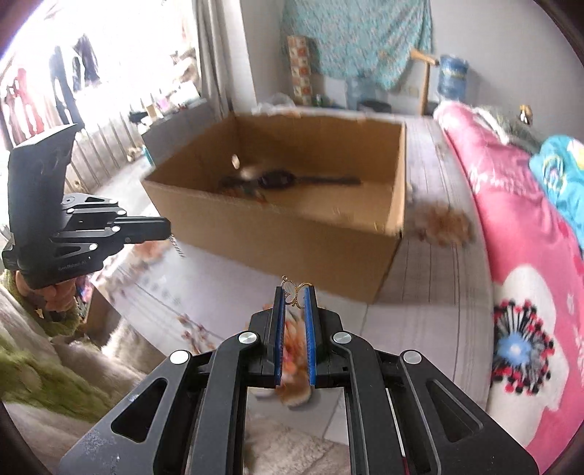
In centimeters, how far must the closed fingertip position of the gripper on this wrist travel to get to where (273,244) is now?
7.8

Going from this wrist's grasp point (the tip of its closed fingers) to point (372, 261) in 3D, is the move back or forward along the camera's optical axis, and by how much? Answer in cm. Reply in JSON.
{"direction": "forward", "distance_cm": 3.1}

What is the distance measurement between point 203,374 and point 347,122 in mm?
333

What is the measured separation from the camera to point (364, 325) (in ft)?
0.670

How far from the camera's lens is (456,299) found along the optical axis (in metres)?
0.185

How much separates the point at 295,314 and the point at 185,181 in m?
0.250

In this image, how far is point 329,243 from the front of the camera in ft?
0.537

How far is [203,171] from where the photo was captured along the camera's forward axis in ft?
1.090

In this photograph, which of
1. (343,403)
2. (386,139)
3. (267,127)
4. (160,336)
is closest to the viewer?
(343,403)

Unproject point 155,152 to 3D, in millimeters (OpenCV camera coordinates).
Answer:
(-1023, -628, 1278)

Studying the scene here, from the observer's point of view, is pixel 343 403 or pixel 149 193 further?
pixel 149 193

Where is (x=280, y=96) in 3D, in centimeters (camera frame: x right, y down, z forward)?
(-16.0, -123.4, 164.1)

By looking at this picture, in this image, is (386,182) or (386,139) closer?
(386,139)

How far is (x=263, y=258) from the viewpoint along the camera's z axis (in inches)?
9.05

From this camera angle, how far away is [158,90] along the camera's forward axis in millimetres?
1783

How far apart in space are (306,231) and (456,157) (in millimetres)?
439

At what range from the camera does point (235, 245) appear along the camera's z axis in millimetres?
233

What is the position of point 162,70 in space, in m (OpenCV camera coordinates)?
(-1.500, -1.873, 1.592)

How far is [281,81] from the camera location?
1756mm

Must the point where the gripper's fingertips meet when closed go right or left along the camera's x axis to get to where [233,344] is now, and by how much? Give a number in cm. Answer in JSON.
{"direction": "left", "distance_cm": 2.5}

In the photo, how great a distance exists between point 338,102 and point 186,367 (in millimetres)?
2283

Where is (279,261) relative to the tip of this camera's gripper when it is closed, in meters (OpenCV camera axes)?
(-0.020, -0.016, 0.088)

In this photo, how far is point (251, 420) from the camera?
0.498ft

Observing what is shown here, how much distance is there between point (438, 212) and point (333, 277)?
200mm

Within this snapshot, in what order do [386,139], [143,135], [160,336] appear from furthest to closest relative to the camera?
[143,135] > [386,139] > [160,336]

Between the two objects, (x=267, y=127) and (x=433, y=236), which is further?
(x=267, y=127)
